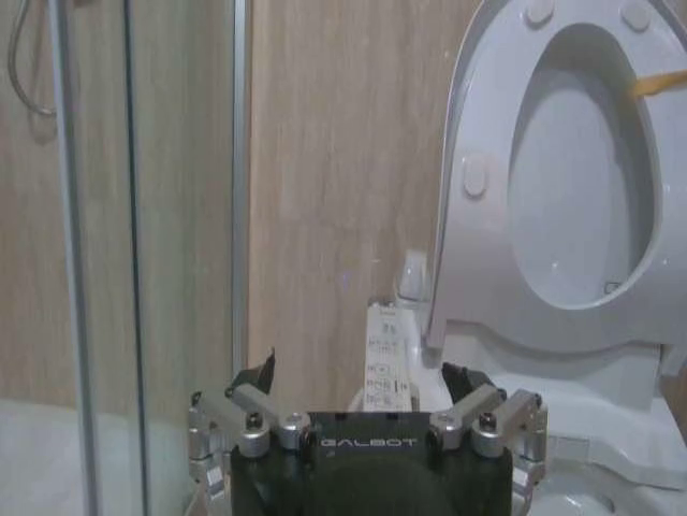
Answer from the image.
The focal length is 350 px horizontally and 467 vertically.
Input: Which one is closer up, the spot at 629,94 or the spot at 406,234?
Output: the spot at 629,94
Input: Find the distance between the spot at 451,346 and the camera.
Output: 0.518 m
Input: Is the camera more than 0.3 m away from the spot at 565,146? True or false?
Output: true
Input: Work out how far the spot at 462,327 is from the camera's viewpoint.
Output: 0.510 m
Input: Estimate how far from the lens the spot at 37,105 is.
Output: 0.835 m
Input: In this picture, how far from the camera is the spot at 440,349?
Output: 0.523 m
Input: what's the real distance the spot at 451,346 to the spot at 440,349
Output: 0.016 m
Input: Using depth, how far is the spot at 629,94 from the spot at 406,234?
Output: 0.437 m
